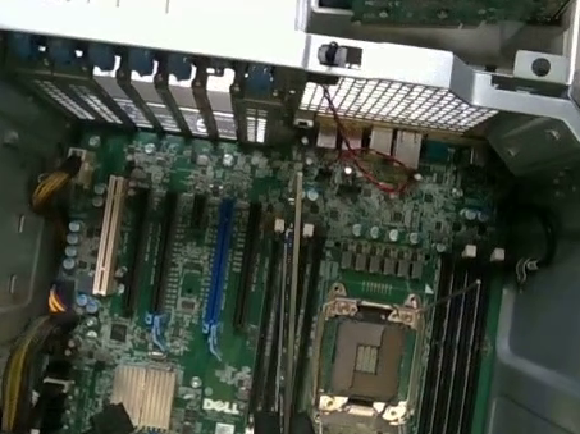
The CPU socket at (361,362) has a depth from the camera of 36.9 cm.
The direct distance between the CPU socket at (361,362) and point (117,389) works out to 17.8 cm.
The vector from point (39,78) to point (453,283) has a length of 30.6 cm.
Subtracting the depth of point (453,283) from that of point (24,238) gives -6.9 cm.
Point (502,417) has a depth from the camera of 35.6 cm.
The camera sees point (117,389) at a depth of 34.7 cm.
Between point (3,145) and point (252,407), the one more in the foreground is point (3,145).
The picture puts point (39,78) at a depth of 26.8 cm.
